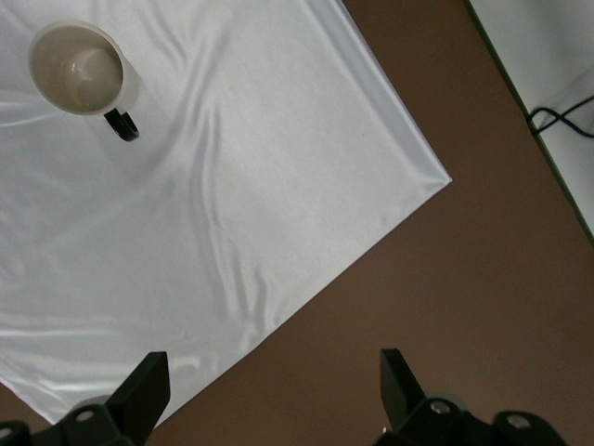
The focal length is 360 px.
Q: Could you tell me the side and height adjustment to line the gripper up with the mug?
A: 0.255 m left / 0.214 m up
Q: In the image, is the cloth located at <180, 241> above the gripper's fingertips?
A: Yes
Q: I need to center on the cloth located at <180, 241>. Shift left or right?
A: Left
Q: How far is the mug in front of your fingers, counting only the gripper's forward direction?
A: 0.303 m
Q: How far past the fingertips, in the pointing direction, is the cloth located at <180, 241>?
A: 0.348 m
